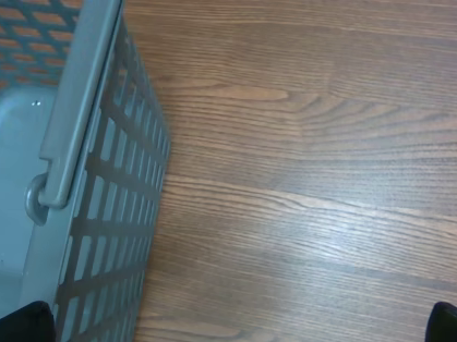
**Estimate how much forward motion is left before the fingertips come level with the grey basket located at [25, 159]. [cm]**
34.4 centimetres

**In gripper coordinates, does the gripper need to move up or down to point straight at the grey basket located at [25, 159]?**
Down

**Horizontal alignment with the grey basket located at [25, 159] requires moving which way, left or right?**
Left

